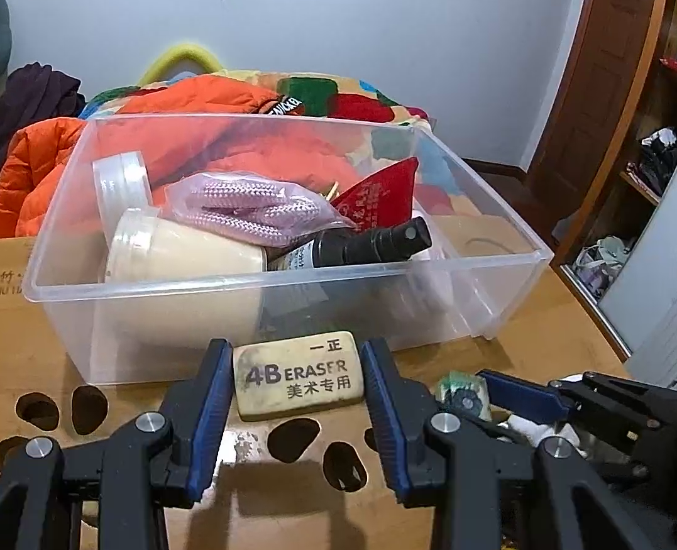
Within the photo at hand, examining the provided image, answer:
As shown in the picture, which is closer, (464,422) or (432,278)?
(464,422)

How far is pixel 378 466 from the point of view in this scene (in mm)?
170

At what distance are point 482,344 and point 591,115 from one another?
7.353 ft

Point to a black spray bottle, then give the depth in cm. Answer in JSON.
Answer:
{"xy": [363, 242], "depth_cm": 16.5}

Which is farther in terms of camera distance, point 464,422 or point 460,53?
point 460,53

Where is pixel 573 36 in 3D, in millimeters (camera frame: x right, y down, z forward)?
(1493, -1403, 1701)

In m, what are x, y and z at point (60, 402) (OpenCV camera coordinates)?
(-0.132, 0.065, 0.144)

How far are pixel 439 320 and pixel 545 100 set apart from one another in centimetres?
255.6

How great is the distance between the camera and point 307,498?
0.151 meters

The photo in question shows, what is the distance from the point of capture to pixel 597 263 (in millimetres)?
1341

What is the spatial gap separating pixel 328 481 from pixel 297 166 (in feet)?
0.709

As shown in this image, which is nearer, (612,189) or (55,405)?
(55,405)

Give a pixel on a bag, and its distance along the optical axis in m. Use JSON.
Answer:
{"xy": [250, 204], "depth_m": 0.172}

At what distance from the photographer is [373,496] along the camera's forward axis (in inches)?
6.21

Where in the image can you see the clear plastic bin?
(231, 286)

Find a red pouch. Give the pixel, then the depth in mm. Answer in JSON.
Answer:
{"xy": [379, 201], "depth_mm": 210}

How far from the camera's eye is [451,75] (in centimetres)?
184.4

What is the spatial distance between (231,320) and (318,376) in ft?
0.165

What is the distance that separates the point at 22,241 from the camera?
7.91 inches

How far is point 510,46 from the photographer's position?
177.9cm

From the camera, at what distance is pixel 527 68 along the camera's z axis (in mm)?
1907

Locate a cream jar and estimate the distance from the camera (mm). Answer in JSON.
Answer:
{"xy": [181, 258], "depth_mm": 151}
